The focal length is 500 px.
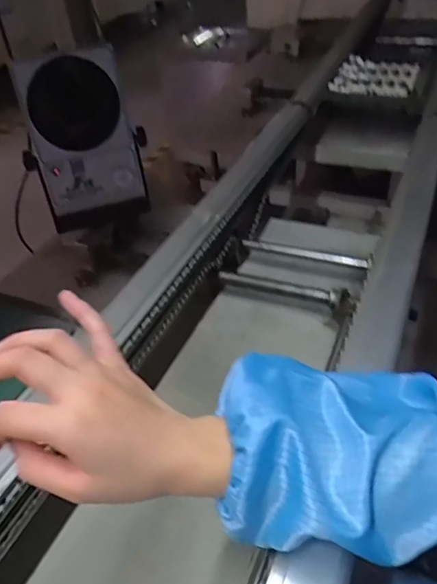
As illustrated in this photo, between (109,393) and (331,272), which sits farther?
(331,272)

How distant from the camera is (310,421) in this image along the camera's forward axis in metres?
0.338

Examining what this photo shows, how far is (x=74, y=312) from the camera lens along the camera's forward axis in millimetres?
345

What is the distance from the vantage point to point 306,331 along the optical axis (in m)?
0.652

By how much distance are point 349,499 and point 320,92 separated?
80.5 centimetres

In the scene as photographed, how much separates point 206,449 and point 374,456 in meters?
0.105

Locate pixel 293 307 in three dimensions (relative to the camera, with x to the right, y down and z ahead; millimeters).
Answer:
(101, 21, 676)

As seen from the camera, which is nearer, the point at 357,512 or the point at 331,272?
the point at 357,512

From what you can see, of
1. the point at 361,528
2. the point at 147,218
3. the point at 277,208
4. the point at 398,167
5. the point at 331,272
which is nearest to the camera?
the point at 361,528

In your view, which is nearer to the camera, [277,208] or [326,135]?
[326,135]

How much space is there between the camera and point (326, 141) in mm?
998

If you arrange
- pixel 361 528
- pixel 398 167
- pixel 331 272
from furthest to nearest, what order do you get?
pixel 398 167 → pixel 331 272 → pixel 361 528

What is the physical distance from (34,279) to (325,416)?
0.529 m

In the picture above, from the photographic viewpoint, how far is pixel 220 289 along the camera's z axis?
2.344 ft

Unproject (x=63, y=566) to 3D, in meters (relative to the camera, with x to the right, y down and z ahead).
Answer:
(-0.133, 0.235, 0.424)

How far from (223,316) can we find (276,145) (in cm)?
49.9

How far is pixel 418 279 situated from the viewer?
5.242ft

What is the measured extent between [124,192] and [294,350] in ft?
1.113

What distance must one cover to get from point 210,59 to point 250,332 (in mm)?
1484

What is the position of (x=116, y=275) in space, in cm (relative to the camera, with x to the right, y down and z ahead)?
(-16.0, -2.5, 78.0)

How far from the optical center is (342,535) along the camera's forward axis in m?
0.296

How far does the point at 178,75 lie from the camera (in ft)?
6.720

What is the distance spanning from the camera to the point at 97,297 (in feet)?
2.534
